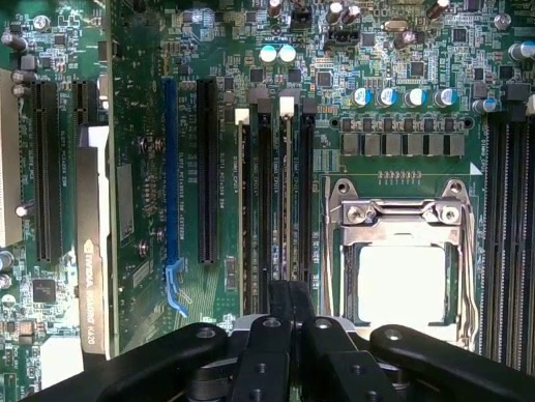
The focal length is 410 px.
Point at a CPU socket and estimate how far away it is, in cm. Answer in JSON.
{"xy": [406, 274], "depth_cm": 20.0}
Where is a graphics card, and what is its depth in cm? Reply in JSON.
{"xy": [96, 258], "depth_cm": 13.8}
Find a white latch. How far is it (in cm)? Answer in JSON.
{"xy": [288, 107], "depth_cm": 18.5}
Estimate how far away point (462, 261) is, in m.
0.20
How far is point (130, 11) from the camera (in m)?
0.15
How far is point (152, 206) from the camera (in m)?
0.17
